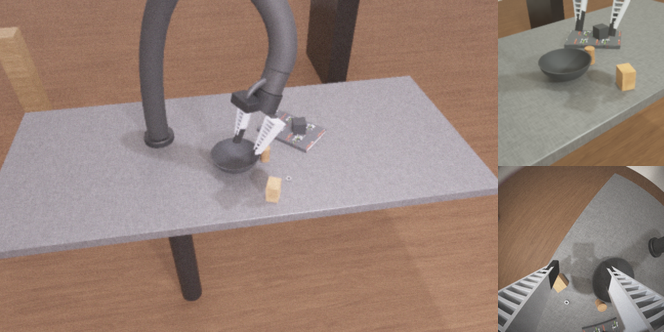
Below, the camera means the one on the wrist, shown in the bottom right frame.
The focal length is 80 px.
[INFO] the nut camera depth: 22.9 centimetres
[INFO] remaining stroke from the fingertips to the book: 2.2 centimetres
[INFO] wrist frame vert delta from the gripper axis to the book: Down by 25.8 centimetres
[INFO] lateral correction for the nut: Left
[INFO] side offset from the gripper to the block at <560, 283>: Left by 5.2 centimetres
[INFO] the nut vert. offset from the gripper axis, wrist cam: Down by 16.6 centimetres
[INFO] TCP line-up move for the cylinder: Right by 5.5 centimetres, down by 14.1 centimetres
